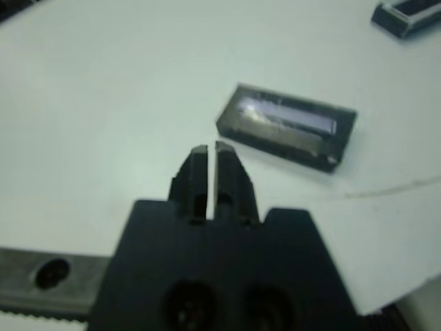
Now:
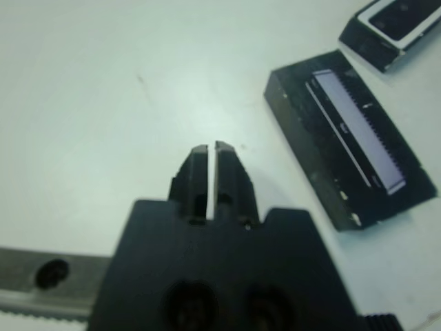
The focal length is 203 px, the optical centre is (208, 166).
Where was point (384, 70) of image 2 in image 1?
[400, 37]
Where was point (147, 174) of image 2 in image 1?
[226, 91]
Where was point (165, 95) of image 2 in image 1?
[243, 50]
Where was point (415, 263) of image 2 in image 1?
[406, 152]
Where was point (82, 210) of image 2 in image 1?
[187, 106]
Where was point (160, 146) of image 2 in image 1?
[236, 77]
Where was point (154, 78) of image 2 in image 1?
[237, 41]
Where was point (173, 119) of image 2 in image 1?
[246, 63]
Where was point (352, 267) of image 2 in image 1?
[355, 148]
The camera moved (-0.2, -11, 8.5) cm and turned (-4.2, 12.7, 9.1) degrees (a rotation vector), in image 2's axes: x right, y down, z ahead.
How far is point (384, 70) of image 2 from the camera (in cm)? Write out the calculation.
In image 1: (400, 37)
Lens distortion: too large to triangulate
Depth by eye ≈ 16.0 cm
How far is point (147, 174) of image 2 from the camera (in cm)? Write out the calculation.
In image 1: (226, 91)
Lens distortion: small
Corrected for the turn = (226, 91) rotated by (4.2, -12.7, -9.1) degrees = (167, 74)
Shift in y = 74 - 174 = -100 px
Pixels from centre = 74 - 166 = -92 px
Depth = (focal length · move down - pixels from centre · move ahead) / shift = (203 · (-11) - (-92) · 8.5) / (-100) = (-2233 - (-782)) / (-100) = -1451 / (-100) = 14.5 cm
